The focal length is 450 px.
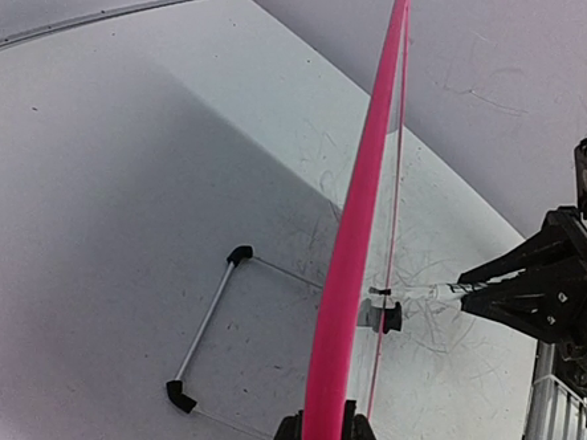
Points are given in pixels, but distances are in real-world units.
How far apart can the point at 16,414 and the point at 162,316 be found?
13.4cm

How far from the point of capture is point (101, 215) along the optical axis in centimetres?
35.7

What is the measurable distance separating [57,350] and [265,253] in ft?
0.678

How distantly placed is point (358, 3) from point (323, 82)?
0.160 metres

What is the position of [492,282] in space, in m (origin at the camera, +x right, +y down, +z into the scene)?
(0.122, 0.040, 0.259)

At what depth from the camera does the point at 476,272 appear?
264mm

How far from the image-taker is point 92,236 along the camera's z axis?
0.340 metres

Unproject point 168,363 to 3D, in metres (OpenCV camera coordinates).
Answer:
(-0.092, 0.105, 0.311)

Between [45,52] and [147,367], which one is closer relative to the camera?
[147,367]

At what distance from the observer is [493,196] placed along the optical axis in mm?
715

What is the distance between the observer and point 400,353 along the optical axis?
1.376ft

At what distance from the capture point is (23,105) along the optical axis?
376 mm

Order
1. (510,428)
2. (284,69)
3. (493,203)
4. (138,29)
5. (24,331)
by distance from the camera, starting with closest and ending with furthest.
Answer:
(24,331) < (510,428) < (138,29) < (284,69) < (493,203)

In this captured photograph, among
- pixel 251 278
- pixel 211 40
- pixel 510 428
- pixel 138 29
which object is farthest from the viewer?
pixel 211 40

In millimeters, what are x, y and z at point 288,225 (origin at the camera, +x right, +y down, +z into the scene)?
(-5, 6, 453)

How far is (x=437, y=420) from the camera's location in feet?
1.272

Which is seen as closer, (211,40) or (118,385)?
(118,385)

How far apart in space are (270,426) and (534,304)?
20.8 centimetres

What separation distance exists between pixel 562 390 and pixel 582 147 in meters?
0.422

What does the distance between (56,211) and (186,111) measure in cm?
19.7

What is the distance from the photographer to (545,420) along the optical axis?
43.7 cm

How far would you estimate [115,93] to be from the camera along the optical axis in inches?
17.51

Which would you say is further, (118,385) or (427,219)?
(427,219)
